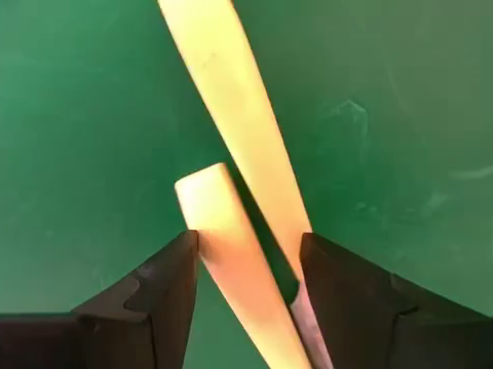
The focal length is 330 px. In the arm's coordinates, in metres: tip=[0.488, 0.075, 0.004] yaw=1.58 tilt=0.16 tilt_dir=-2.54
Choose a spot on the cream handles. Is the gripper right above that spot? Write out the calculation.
Cream handles: at (223, 236)
Going straight down, the gripper lands at: (251, 245)
Gap right in the picture: about -0.008 m
Gap up in the picture: about 0.007 m
Picture right, in the arm's axes = (cos(yaw), sin(yaw)) = (cos(1.58), sin(1.58)) = (-0.009, 1.000)
Picture up, in the arm's axes = (-sin(yaw), cos(yaw)) = (-1.000, -0.009)
Move = gap right * picture right + gap up * picture up = -0.008 * (-0.009, 1.000) + 0.007 * (-1.000, -0.009) = (-0.007, -0.008) m
New position = tip + move = (0.488, 0.075) + (-0.007, -0.008) = (0.481, 0.067) m
Length of the move = sqrt((-0.007)^2 + (-0.008)^2) = 0.011 m
Lined up (within 0.02 m)? 0.011 < 0.02, so yes
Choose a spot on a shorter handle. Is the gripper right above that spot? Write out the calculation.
Shorter handle: at (201, 221)
Going straight down, the gripper lands at: (251, 245)
Gap right in the picture: about -0.014 m
Gap up in the picture: about 0.011 m
Picture right, in the arm's axes = (cos(yaw), sin(yaw)) = (cos(1.58), sin(1.58)) = (-0.009, 1.000)
Picture up, in the arm's axes = (-sin(yaw), cos(yaw)) = (-1.000, -0.009)
Move = gap right * picture right + gap up * picture up = -0.014 * (-0.009, 1.000) + 0.011 * (-1.000, -0.009) = (-0.011, -0.014) m
New position = tip + move = (0.488, 0.075) + (-0.011, -0.014) = (0.477, 0.061) m
Length of the move = sqrt((-0.011)^2 + (-0.014)^2) = 0.018 m
Lined up (within 0.02 m)? 0.018 < 0.02, so yes
